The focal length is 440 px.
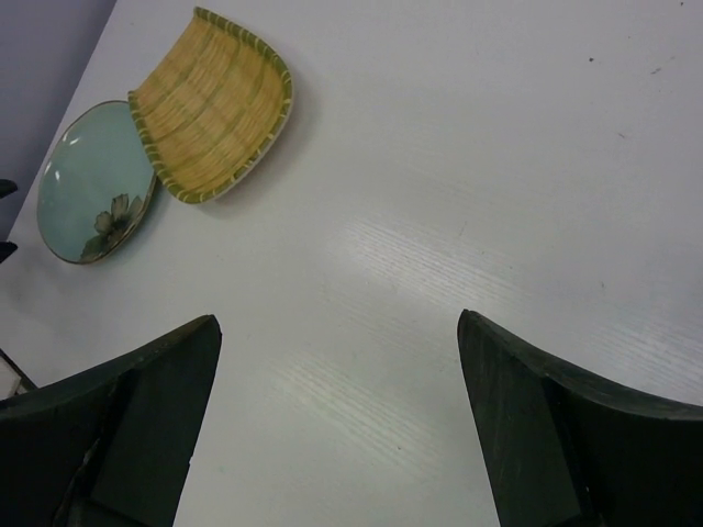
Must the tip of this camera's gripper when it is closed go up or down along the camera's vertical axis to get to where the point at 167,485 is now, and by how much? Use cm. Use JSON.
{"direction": "down", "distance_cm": 3.6}

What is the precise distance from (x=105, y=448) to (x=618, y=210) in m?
0.316

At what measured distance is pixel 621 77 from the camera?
12.00 inches

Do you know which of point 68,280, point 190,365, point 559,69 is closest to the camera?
point 190,365

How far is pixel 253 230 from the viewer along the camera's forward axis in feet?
1.359

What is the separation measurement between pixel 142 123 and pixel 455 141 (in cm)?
33.3

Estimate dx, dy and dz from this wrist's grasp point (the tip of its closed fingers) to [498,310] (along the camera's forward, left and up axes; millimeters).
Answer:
(161, -109, -12)

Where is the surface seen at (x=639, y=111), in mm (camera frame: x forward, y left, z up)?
(296, -197, 107)

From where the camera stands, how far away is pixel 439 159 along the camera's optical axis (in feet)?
1.147

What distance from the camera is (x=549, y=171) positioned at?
0.313 meters

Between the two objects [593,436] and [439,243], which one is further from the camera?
[439,243]

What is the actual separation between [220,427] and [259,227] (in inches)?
7.32

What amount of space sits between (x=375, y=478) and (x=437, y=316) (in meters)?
0.130

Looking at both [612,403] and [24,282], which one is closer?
[612,403]

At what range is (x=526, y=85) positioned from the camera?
332mm

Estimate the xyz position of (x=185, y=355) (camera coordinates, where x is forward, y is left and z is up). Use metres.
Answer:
(0.119, 0.046, -0.024)

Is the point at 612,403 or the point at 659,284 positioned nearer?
the point at 612,403

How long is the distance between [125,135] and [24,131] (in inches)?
7.51

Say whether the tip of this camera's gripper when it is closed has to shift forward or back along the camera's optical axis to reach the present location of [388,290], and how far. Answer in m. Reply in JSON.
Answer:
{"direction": "forward", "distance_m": 0.198}

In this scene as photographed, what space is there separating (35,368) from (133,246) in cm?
19.9

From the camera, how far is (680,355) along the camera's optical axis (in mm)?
262

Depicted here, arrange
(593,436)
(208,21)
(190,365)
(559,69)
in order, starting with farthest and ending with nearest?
1. (208,21)
2. (559,69)
3. (190,365)
4. (593,436)

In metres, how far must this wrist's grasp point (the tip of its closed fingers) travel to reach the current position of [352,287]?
0.212

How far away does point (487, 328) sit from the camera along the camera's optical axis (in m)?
0.123

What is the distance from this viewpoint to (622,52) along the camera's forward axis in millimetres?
308

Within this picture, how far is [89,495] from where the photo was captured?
7.7cm

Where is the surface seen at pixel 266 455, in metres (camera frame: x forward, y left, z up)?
(0.365, 0.074, -0.159)
